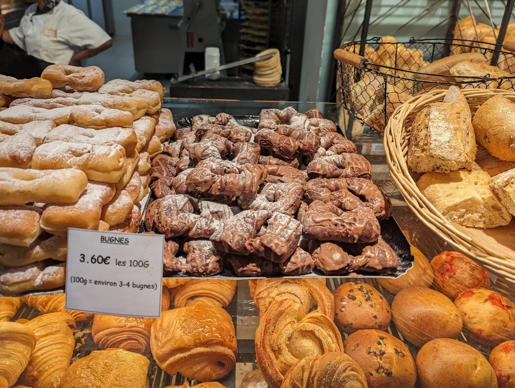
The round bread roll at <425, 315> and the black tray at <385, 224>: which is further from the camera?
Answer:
It would be the black tray.
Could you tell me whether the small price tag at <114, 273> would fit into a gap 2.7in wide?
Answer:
No
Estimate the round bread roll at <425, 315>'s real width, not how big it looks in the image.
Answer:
Roughly 3.4in.
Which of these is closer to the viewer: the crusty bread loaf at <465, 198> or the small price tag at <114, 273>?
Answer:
Looks like the small price tag.
